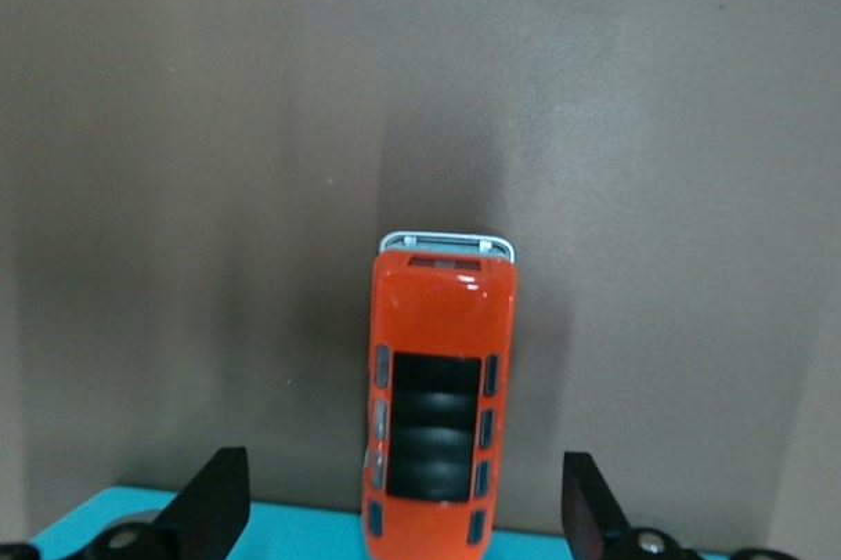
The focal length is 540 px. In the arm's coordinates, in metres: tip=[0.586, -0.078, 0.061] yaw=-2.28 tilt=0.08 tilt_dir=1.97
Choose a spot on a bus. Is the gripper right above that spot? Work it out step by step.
Bus: pixel (436, 408)
Spot straight below the gripper: (413, 447)
Error right in the picture ≈ 0.008 m
Error up in the picture ≈ 0.014 m
Picture right, in the arm's axes = (cos(yaw), sin(yaw)) = (cos(-2.28), sin(-2.28)) = (-0.651, -0.759)
Picture up, in the arm's axes = (-sin(yaw), cos(yaw)) = (0.759, -0.651)
Move = error right · picture right + error up · picture up = 0.008 · (-0.651, -0.759) + 0.014 · (0.759, -0.651) = (0.005, -0.015) m
Goal = tip + move = (0.586, -0.078) + (0.005, -0.015) = (0.591, -0.093) m
Distance to move = √(0.005² + (-0.015)²) = 0.016 m
Lined up (within 0.02 m)? 0.016 < 0.02, so yes
